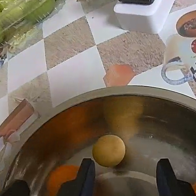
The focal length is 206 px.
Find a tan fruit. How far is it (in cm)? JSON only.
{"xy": [109, 150], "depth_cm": 15.7}
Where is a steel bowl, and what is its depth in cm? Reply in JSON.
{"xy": [192, 147], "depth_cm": 14.7}
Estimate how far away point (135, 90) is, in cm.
14.9
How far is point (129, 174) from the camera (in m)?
0.160
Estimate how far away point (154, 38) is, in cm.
19.9
